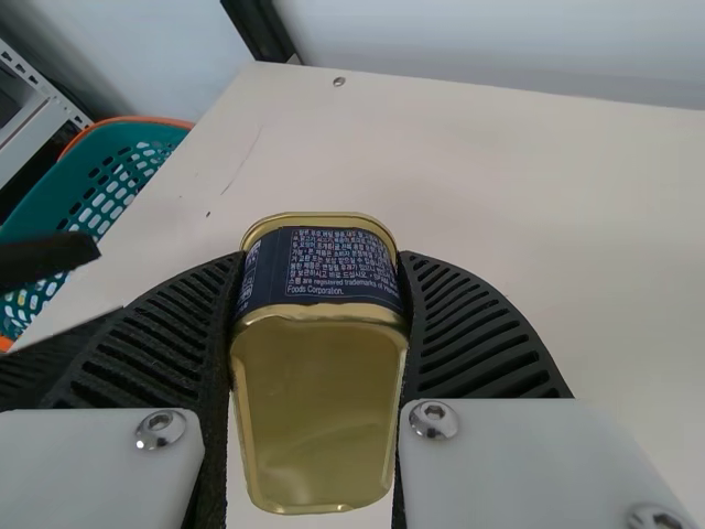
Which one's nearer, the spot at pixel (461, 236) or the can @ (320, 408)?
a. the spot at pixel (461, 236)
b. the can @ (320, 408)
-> b
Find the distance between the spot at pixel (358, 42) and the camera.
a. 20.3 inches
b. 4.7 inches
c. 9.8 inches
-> a
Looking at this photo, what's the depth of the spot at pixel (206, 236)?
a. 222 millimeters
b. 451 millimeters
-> b
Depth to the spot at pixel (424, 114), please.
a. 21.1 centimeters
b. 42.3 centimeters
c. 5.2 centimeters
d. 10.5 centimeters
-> b
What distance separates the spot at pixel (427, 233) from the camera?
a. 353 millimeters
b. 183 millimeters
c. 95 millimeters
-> a
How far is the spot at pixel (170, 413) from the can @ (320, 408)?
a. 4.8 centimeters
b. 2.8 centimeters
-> a
